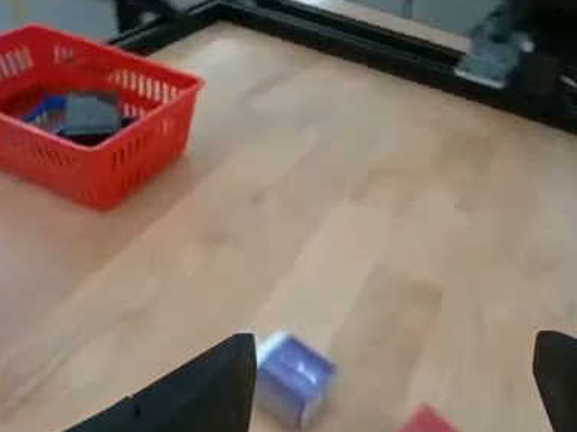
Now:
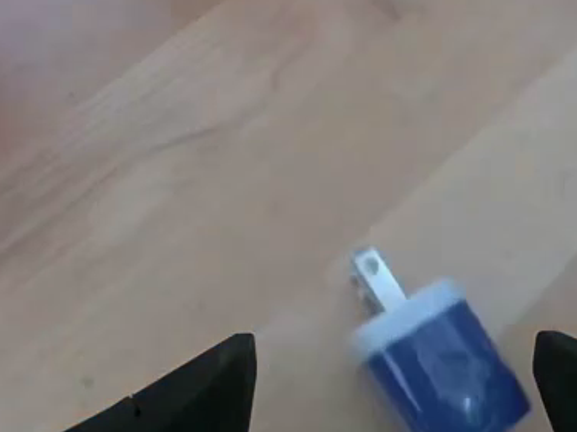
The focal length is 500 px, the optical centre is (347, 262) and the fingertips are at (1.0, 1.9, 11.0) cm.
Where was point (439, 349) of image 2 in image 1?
[288, 354]
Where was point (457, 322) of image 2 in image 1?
[292, 341]
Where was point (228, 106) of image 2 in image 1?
[141, 299]
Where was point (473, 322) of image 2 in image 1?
[299, 342]
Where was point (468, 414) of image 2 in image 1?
[309, 377]
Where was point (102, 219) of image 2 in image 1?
[77, 373]
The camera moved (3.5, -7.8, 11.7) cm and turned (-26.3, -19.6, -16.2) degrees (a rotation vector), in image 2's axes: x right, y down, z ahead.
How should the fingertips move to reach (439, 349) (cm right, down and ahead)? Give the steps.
Match in image 1: (288, 354)
Lens distortion: small
With the camera's turn undone = (288, 354) rotated by (26.3, 19.6, 16.2) degrees = (472, 125)
Parallax in y = 125 - 349 = -224 px
Pixels from centre = 125 - 262 = -137 px
Depth = (focal length * move down - pixels from centre * move ahead) / parallax = (500 * (-7.8) - (-137) * 11.7) / (-224) = (-3900 - (-1602.9)) / (-224) = -2297.1 / (-224) = 10.3 cm
Right of the camera = (x - centre x) * depth / focal length = (439 - 347) * 10.3 / 500 = 1.9 cm
Down from the camera = (y - centre y) * depth / focal length = (349 - 262) * 10.3 / 500 = 1.8 cm
From the fingertips = (right, down, depth) - fingertips = (1.9, 1.8, 10.3) - (1.0, 1.9, 11.0) = (0.9, -0.1, -0.7) cm
Between the fingers? yes
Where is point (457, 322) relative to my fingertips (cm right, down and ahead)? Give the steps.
Match in image 1: (292, 341)
Lens distortion: small
With the camera's turn undone = (292, 341) rotated by (26.3, 19.6, 16.2) degrees = (481, 112)
Parallax in y = 112 - 322 = -210 px
Pixels from centre = 112 - 262 = -150 px
Depth = (focal length * move down - pixels from centre * move ahead) / parallax = (500 * (-7.8) - (-150) * 11.7) / (-210) = (-3900 - (-1755)) / (-210) = -2145 / (-210) = 10.2 cm
Right of the camera = (x - centre x) * depth / focal length = (457 - 347) * 10.2 / 500 = 2.2 cm
Down from the camera = (y - centre y) * depth / focal length = (322 - 262) * 10.2 / 500 = 1.2 cm
From the fingertips = (right, down, depth) - fingertips = (2.2, 1.2, 10.2) - (1.0, 1.9, 11.0) = (1.2, -0.7, -0.8) cm
Between the fingers? yes
